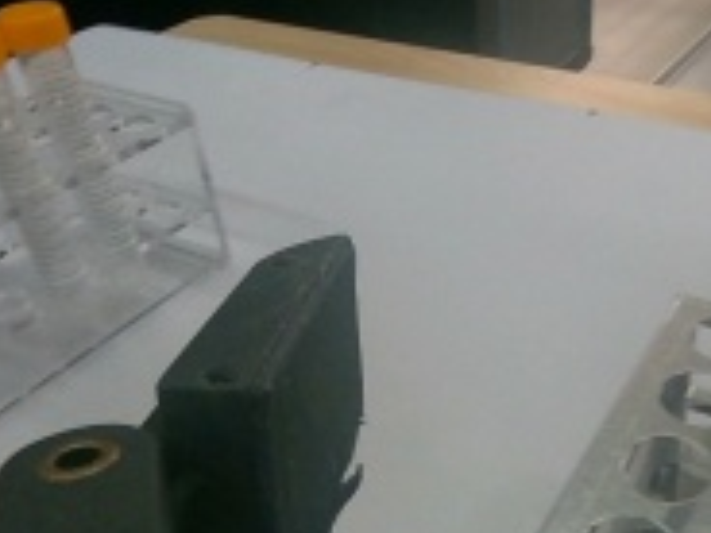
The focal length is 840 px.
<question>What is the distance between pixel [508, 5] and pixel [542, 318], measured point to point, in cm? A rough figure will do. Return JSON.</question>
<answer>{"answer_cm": 152}</answer>
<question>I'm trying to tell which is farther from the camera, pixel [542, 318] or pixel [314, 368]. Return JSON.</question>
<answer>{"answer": "pixel [542, 318]"}</answer>
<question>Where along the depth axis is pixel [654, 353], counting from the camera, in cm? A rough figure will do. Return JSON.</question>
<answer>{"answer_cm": 19}</answer>
